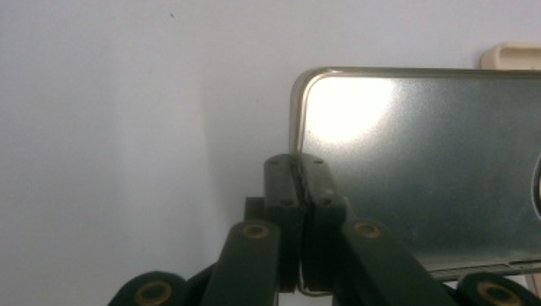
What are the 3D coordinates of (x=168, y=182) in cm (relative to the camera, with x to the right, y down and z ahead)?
(-4.7, 1.4, 14.6)

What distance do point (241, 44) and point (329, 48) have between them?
51 mm

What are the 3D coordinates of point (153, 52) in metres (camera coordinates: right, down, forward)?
(-0.058, -0.050, 0.156)

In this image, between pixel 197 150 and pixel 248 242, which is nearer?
pixel 248 242

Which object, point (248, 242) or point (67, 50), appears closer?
point (248, 242)

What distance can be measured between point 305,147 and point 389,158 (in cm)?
3.4

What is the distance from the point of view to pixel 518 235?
0.459 ft

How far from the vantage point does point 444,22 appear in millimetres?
208

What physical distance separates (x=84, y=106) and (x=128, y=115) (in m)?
0.019

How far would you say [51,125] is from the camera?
13.8 centimetres

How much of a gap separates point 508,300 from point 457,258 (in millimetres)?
93

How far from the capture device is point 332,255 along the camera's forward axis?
0.256 feet

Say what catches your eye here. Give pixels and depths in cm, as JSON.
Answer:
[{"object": "dark case", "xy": [437, 166], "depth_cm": 12.7}]

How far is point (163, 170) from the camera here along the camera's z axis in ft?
0.479

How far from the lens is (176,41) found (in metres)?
0.160

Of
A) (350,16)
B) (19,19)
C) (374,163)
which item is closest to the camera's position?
(374,163)

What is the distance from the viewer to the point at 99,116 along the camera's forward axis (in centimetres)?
14.4

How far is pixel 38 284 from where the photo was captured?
12.5cm
